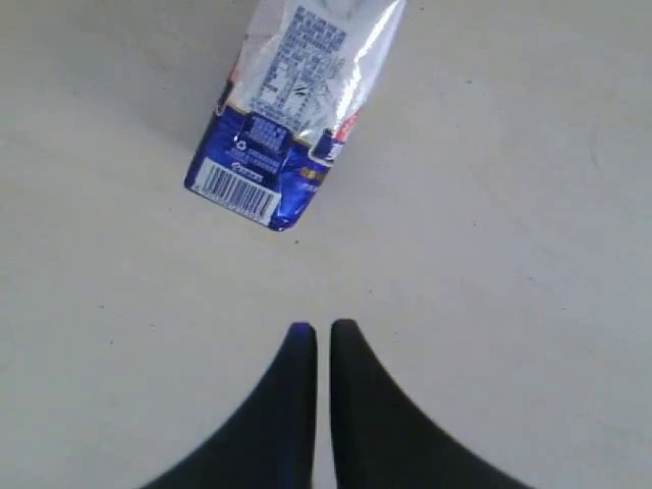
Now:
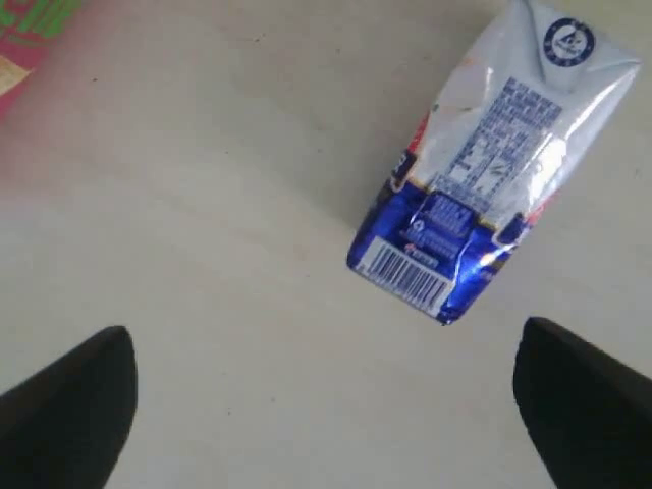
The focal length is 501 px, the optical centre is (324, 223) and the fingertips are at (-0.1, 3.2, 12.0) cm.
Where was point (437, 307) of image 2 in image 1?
[267, 216]
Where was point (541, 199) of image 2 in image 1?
[345, 116]
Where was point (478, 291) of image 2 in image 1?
[304, 202]
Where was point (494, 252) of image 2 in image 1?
[312, 165]
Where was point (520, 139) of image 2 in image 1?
[314, 62]
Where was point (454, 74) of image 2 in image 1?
[261, 4]
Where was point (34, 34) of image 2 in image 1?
out of view
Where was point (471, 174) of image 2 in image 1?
[279, 95]
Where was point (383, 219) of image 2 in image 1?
[211, 141]
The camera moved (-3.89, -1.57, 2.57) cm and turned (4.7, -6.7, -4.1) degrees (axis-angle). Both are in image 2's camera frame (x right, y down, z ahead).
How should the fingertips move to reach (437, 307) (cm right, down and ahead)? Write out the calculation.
Same point in image 1: (267, 216)
Lens distortion: small
With the camera's turn undone = (267, 216) rotated by (-4.7, 6.7, 4.1) degrees = (325, 255)
Disparity in x = 325 - 437 = -112 px
Pixels from centre = 325 - 324 = 1 px
Depth = (focal length * move right - pixels from centre * move ahead) / disparity = (501 * (-3.89) - 1 * 2.57) / (-112) = (-1948.89 - 2.57) / (-112) = -1951.46 / (-112) = 17.4 cm
Right of the camera = (x - centre x) * depth / focal length = (437 - 324) * 17.4 / 501 = 3.9 cm
Down from the camera = (y - centre y) * depth / focal length = (307 - 223) * 17.4 / 501 = 2.9 cm
Offset = (right, down, depth) - fingertips = (3.9, 2.9, 17.4) - (-0.1, 3.2, 12.0) = (4.0, -0.3, 5.4) cm
If I closed now, would that point be between the fingertips? no
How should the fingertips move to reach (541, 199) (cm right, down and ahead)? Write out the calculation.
Same point in image 1: (345, 116)
Lens distortion: small
With the camera's turn undone = (345, 116) rotated by (-4.7, 6.7, 4.1) degrees = (410, 161)
Disparity in x = 410 - 541 = -131 px
Pixels from centre = 410 - 324 = 86 px
Depth = (focal length * move right - pixels from centre * move ahead) / disparity = (501 * (-3.89) - 86 * 2.57) / (-131) = (-1948.89 - 221.02) / (-131) = -2169.91 / (-131) = 16.6 cm
Right of the camera = (x - centre x) * depth / focal length = (541 - 324) * 16.6 / 501 = 7.2 cm
Down from the camera = (y - centre y) * depth / focal length = (199 - 223) * 16.6 / 501 = -0.8 cm
Offset = (right, down, depth) - fingertips = (7.2, -0.8, 16.6) - (-0.1, 3.2, 12.0) = (7.3, -4.0, 4.6) cm
If I closed now, would that point be between the fingertips? no
